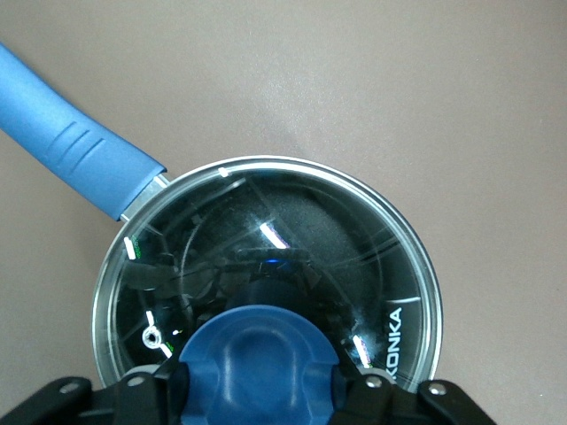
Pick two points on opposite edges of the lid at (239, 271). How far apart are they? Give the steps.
Physical span ~ 16.3 cm
Edge pixels: (101, 269), (434, 275)
Apparent span = sqrt((434 - 101)**2 + (275 - 269)**2) = 333 px
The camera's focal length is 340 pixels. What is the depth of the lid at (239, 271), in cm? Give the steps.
Depth = focal length * physical span / apparent span = 340 * 16.3 / 333 = 16.6 cm
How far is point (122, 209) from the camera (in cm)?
17.3
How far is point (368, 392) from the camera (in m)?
0.106
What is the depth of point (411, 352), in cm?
17.2
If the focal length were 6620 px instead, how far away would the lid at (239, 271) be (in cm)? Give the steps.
Depth = focal length * physical span / apparent span = 6620 * 16.3 / 333 = 324.0 cm
